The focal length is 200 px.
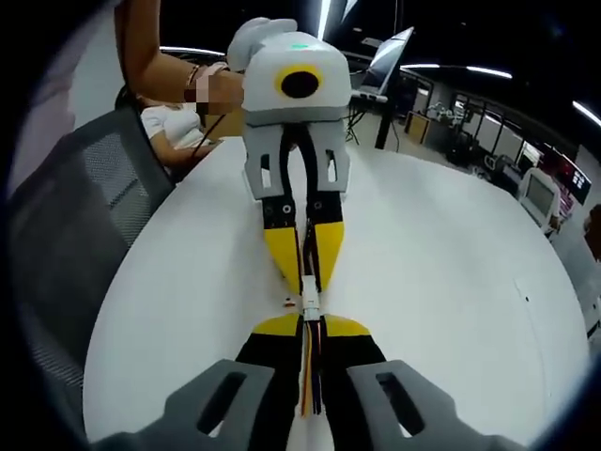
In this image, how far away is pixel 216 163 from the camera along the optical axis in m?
0.348

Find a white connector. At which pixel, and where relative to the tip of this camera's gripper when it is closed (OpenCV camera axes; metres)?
(309, 298), offset (-0.010, -0.008, 0.000)

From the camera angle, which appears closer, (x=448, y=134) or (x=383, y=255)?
(x=383, y=255)

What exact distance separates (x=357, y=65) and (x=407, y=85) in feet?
4.184

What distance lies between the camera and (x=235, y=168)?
335 mm

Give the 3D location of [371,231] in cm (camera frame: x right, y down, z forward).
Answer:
(8.1, 0.5, 24.1)

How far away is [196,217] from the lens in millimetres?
227

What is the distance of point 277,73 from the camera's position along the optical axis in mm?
87

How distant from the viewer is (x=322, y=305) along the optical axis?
0.161 m

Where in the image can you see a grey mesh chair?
[70, 235]

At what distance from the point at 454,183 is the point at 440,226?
0.930 ft

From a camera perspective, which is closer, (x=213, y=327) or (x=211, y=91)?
(x=213, y=327)

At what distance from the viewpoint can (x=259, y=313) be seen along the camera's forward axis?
0.489ft

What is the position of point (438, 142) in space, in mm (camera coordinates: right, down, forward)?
(2784, -1822, 3250)

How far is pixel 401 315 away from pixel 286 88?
201mm

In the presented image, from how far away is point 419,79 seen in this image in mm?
3144

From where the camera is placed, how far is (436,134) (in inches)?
124.60

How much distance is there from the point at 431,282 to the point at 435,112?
4.922m

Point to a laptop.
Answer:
(387,56)
